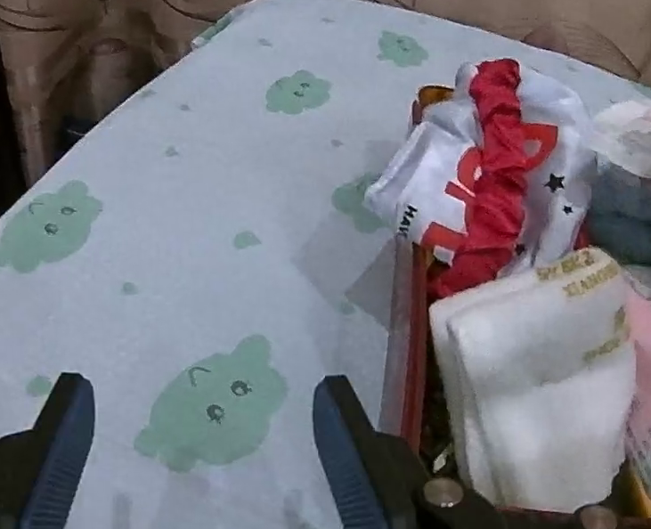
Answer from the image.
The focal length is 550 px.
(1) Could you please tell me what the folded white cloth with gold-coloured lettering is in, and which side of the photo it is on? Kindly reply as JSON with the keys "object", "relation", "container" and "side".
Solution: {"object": "folded white cloth", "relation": "in", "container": "box with a reddish edge", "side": "right"}
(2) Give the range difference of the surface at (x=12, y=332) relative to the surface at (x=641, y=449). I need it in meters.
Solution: 0.043 m
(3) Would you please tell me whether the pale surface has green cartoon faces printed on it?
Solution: Yes, it does.
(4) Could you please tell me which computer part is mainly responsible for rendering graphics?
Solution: The graphics processing unit (GPU).
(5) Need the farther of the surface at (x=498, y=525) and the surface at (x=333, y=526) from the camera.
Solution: the surface at (x=333, y=526)
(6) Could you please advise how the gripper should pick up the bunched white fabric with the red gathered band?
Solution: Please pinch a raised fold of the fabric gently and lift it slowly so it doesn't snag on the things around it.
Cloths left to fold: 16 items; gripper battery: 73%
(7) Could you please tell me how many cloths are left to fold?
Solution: There are 16 items left to fold.
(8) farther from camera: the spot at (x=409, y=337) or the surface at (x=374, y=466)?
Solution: the spot at (x=409, y=337)
